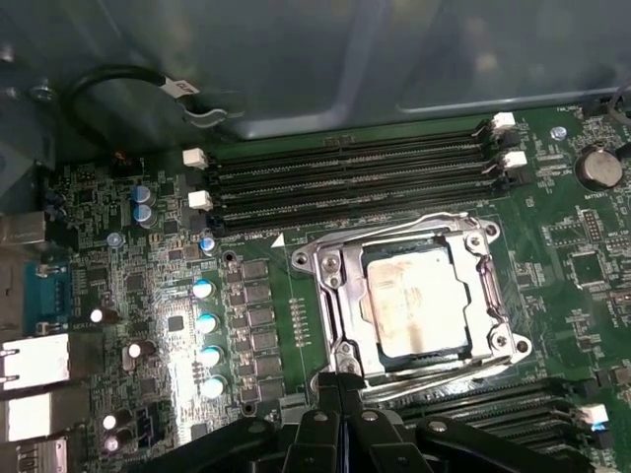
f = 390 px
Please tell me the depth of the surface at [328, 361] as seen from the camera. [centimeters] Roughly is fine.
Close to 17 centimeters.
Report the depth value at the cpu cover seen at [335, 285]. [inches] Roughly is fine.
Roughly 7 inches.
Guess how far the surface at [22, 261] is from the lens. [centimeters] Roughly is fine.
Somewhere near 16 centimeters.
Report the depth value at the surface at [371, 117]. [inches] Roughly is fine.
Close to 8 inches.
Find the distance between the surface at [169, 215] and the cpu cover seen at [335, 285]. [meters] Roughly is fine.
~0.08 meters
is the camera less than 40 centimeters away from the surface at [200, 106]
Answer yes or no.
Yes.
